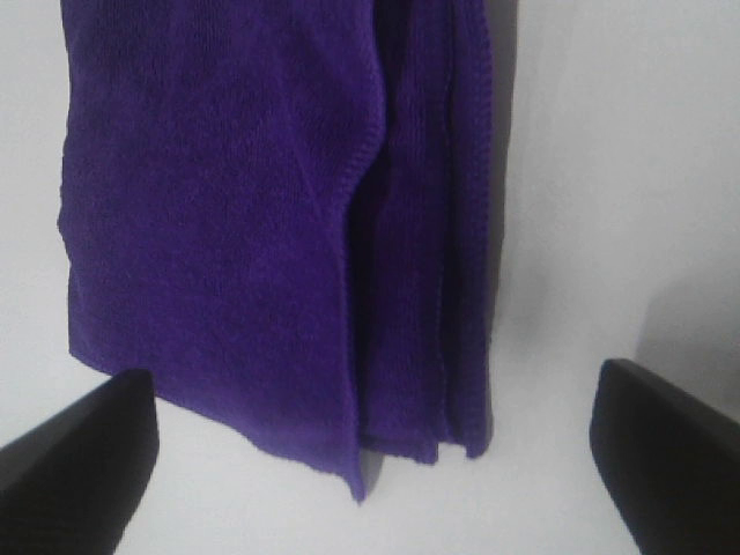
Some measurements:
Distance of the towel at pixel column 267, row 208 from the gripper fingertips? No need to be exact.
3 in
